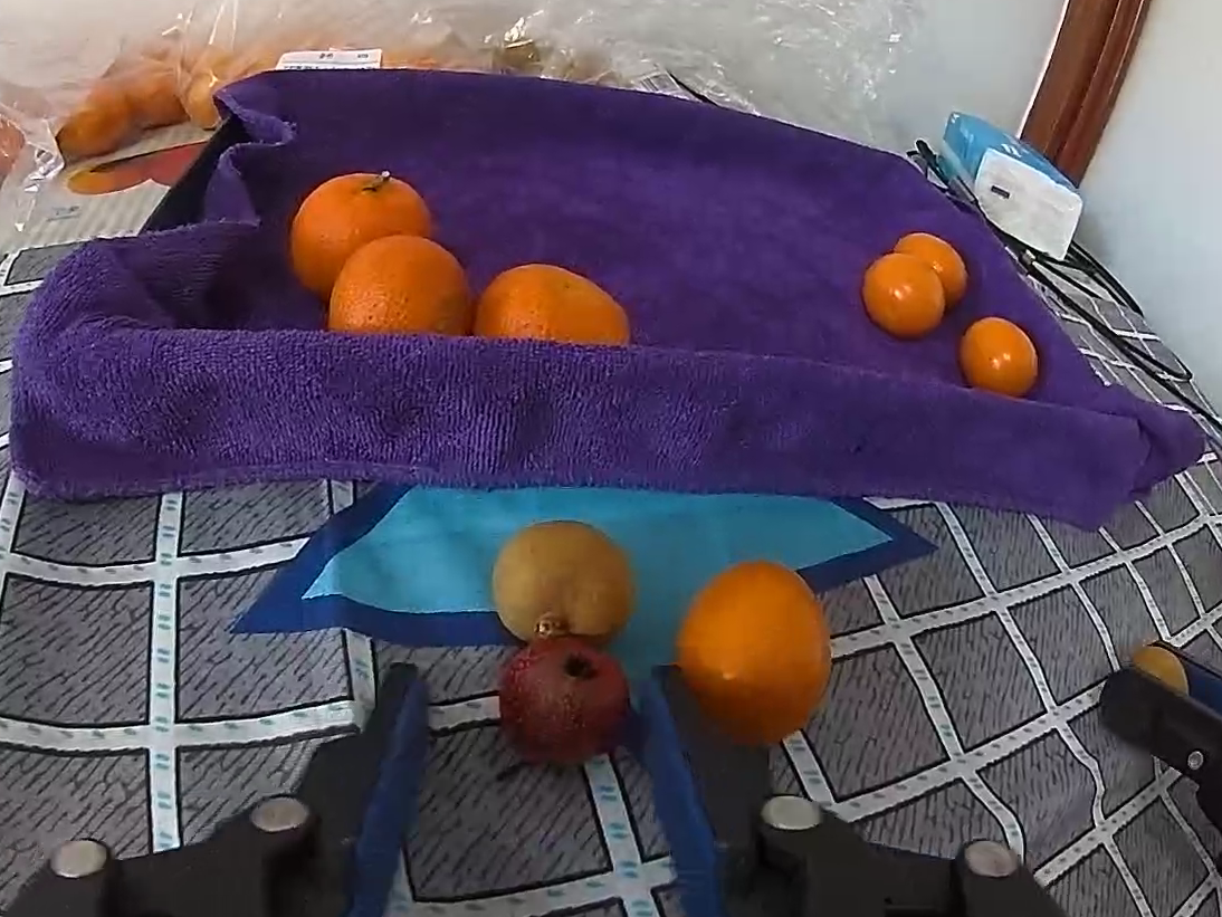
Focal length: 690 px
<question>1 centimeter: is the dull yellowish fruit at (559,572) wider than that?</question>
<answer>yes</answer>
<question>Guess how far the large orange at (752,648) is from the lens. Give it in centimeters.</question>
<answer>The camera is 11 centimeters from the large orange at (752,648).</answer>
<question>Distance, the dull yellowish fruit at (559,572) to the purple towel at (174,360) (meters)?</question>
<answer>Straight line: 0.09 meters.</answer>
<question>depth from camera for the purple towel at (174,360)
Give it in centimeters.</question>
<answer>Estimated at 13 centimeters.</answer>
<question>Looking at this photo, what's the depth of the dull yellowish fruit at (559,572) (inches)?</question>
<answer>The camera is 5 inches from the dull yellowish fruit at (559,572).</answer>
